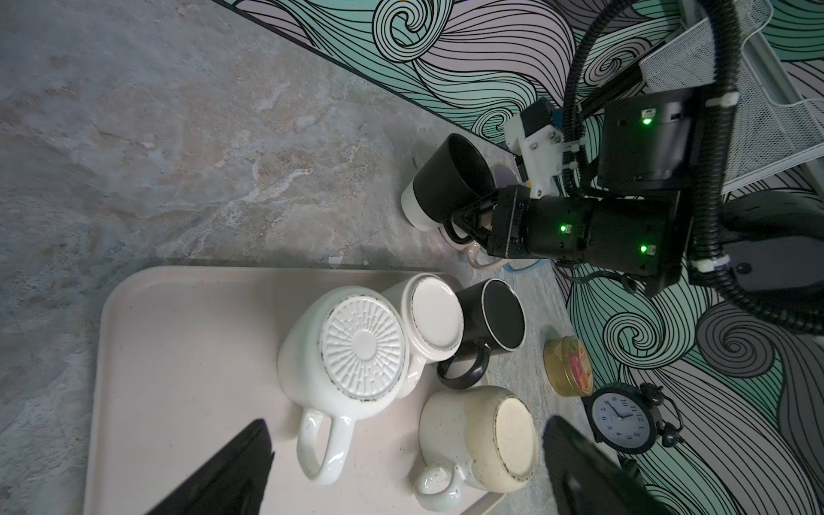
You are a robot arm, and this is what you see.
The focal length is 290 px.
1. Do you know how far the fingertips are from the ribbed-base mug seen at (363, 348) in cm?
13 centimeters
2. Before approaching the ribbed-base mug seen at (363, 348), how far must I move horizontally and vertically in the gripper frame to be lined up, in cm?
left by 3 centimeters, then down by 6 centimeters
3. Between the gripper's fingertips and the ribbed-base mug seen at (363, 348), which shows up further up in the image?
the ribbed-base mug seen at (363, 348)
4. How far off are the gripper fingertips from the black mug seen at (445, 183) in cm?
29 centimeters
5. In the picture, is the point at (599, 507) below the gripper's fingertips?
yes
